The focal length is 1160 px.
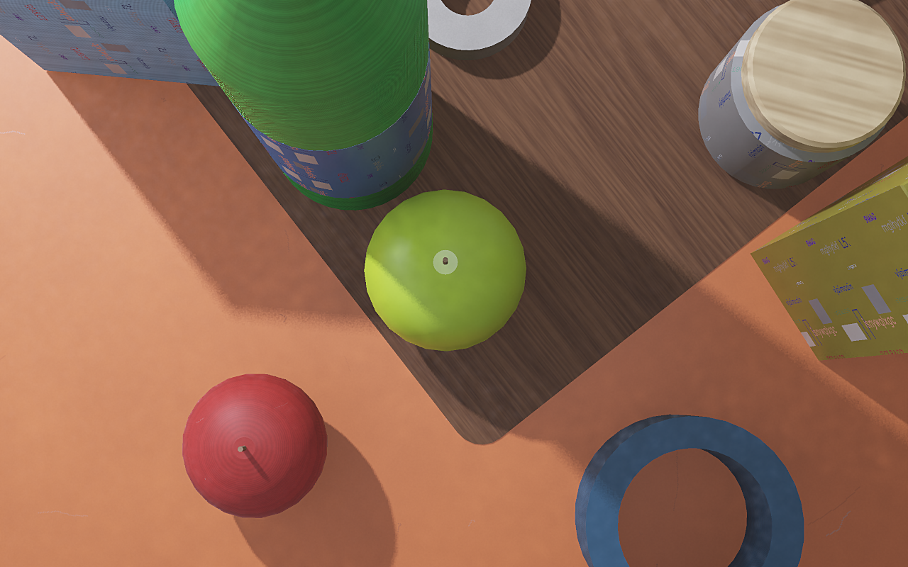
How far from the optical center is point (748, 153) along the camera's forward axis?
22.84 inches

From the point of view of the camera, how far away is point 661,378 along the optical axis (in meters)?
0.622

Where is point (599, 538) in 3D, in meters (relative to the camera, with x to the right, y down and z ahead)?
(0.071, 0.125, 0.567)

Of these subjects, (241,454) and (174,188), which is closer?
(241,454)

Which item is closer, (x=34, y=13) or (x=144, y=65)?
(x=34, y=13)

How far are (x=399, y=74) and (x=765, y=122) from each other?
0.206 meters

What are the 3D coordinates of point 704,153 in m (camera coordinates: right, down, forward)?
(0.137, -0.071, 0.633)

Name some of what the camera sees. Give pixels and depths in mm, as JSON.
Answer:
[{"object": "jar", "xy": [801, 91], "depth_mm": 537}]

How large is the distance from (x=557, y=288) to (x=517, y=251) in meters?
0.063

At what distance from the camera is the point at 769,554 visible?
56.7 centimetres

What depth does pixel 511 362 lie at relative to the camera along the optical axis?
2.040 feet

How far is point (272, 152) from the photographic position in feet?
1.717

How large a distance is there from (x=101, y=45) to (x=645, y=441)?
0.333m

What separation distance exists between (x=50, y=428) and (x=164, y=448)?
62mm

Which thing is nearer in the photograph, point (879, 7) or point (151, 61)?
point (151, 61)

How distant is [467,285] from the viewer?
552mm

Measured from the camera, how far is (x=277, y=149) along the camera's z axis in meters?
0.498

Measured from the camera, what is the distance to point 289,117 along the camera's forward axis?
41.8 centimetres
